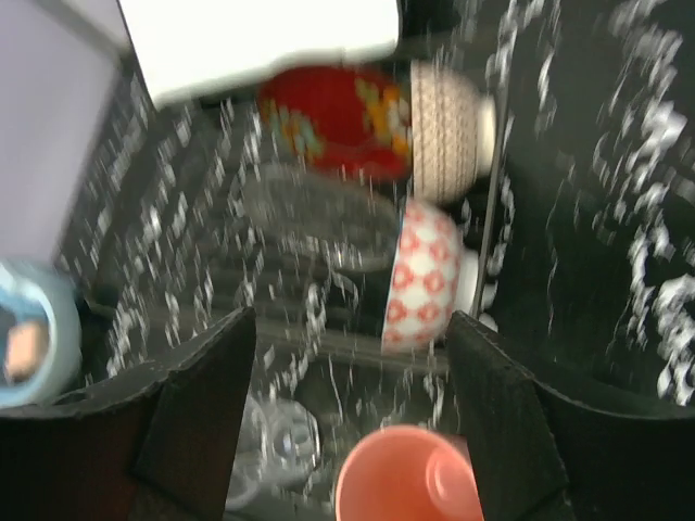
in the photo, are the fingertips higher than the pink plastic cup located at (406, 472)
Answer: yes
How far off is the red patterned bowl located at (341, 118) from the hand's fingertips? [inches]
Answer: 11.1 in
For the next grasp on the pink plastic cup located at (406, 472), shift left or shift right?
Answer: right
